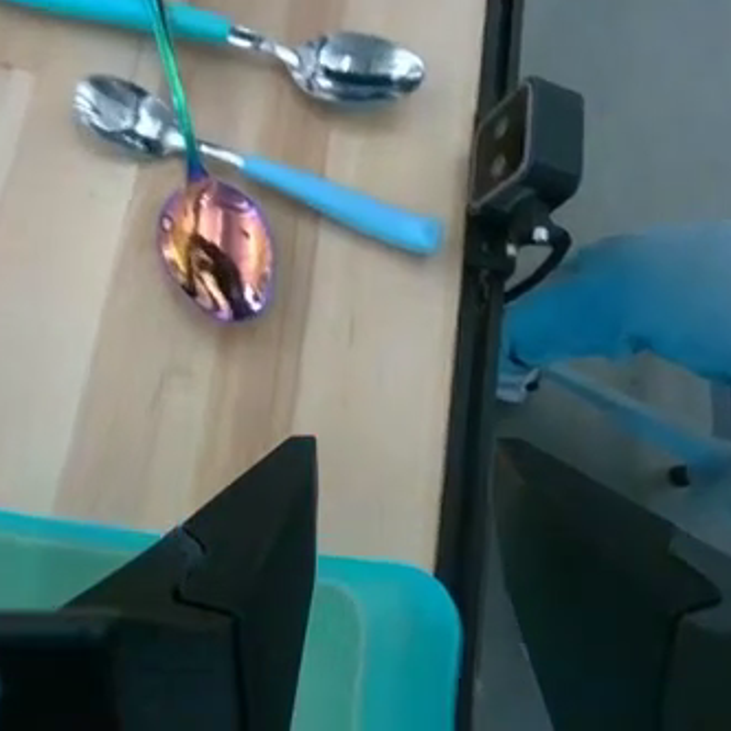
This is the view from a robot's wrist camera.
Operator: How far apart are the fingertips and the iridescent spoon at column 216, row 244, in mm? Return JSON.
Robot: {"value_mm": 174}
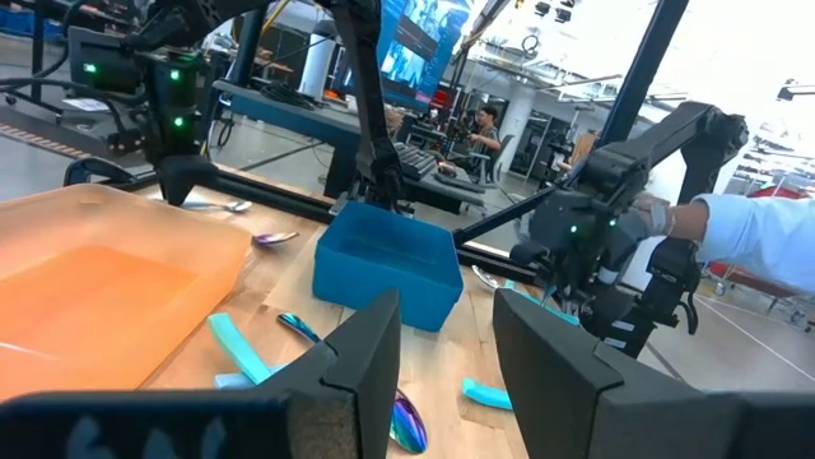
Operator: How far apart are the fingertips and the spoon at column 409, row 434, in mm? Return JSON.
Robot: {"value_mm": 261}
